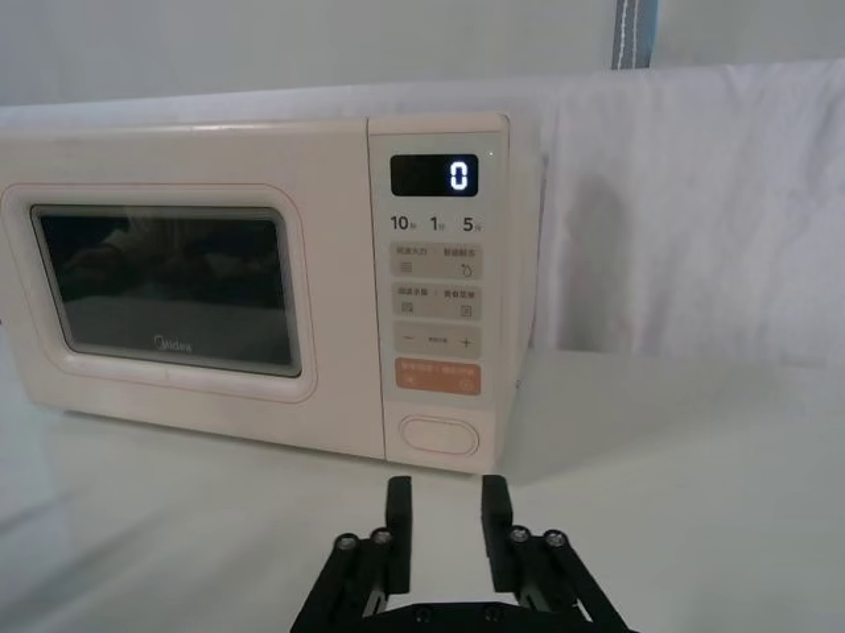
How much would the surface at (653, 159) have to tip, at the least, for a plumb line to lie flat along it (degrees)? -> 3
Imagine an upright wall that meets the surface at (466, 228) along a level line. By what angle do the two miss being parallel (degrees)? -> 0
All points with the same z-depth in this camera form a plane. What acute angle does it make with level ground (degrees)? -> 70
